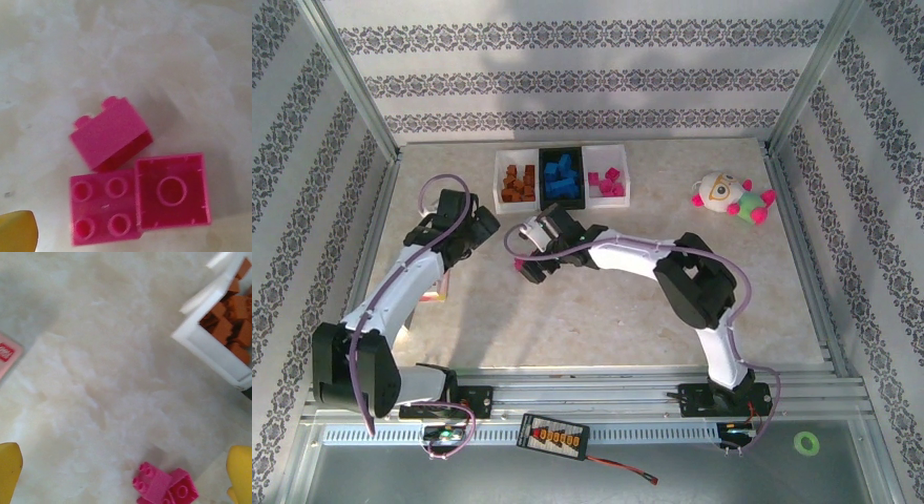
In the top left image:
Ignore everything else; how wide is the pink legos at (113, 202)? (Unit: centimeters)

2.9 centimeters

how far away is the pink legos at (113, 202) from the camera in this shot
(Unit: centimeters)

12.1 centimeters

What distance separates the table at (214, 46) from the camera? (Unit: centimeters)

15.9 centimeters

